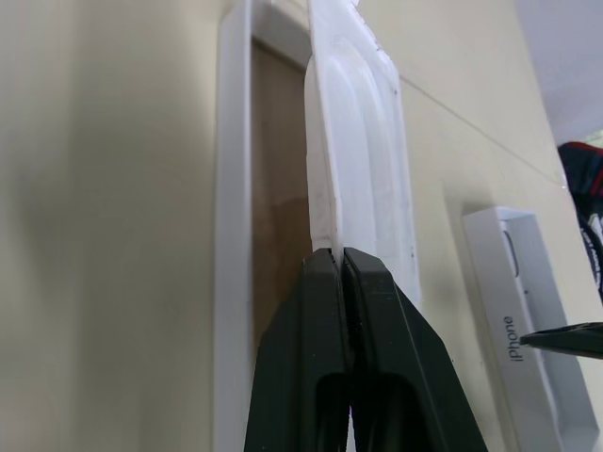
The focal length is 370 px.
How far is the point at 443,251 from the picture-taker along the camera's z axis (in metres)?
0.26

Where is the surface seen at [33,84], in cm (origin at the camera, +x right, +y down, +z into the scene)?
(-7.5, -4.0, 10.2)

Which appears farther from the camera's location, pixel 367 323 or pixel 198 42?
pixel 198 42

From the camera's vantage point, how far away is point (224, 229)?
12.9 centimetres

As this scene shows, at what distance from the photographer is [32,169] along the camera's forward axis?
3.83 inches

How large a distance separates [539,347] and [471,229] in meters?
0.10

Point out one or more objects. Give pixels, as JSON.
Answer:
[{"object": "insert", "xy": [363, 161]}]

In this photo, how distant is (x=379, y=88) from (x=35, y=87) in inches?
5.30

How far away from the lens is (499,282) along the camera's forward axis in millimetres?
264

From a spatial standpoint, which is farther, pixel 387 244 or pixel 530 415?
pixel 530 415

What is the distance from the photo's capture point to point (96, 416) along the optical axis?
9.6 cm

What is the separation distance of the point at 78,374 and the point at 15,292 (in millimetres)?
26

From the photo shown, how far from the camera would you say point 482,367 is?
0.26m

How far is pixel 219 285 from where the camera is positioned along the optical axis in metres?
0.12

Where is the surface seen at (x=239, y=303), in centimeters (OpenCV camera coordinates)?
(-2.0, 2.5, 12.0)

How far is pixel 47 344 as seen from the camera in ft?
0.30

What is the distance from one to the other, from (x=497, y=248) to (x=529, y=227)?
84mm

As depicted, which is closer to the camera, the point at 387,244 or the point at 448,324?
the point at 387,244
